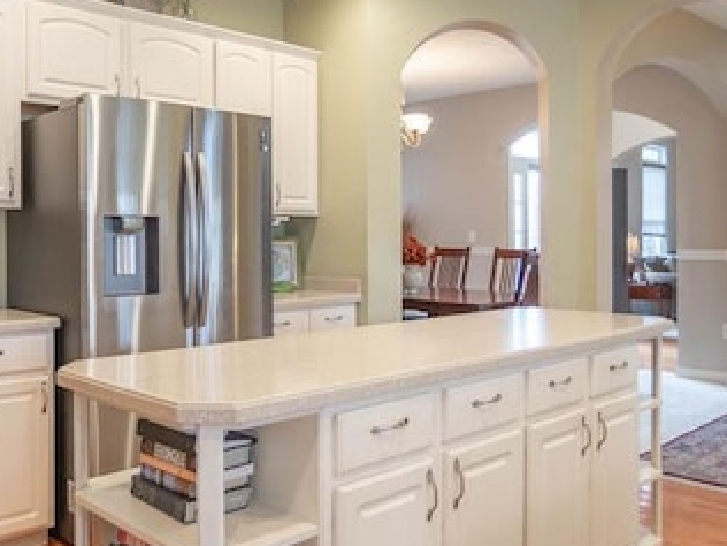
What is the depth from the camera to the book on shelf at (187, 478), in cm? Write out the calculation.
Edge pixels: (137, 474), (251, 481)
Real span across the view: about 25.1 cm
Span in the image = sqrt((251 - 137)^2 + (481 - 474)^2) = 114 px
Focal length: about 780 px
Distance = focal length * real span / span in the image = 780 * 25.1 / 114 = 171.7 cm
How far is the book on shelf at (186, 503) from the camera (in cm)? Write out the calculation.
Edge pixels: (130, 491), (250, 504)
Real span across the view: about 26.6 cm
Span in the image = sqrt((250 - 130)^2 + (504 - 491)^2) = 121 px
Distance = focal length * real span / span in the image = 780 * 26.6 / 121 = 171.5 cm
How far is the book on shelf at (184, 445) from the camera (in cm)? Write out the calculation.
Edge pixels: (140, 441), (254, 456)
Real span across the view: about 25.4 cm
Span in the image = sqrt((254 - 140)^2 + (456 - 441)^2) = 115 px
Distance = focal length * real span / span in the image = 780 * 25.4 / 115 = 172.3 cm
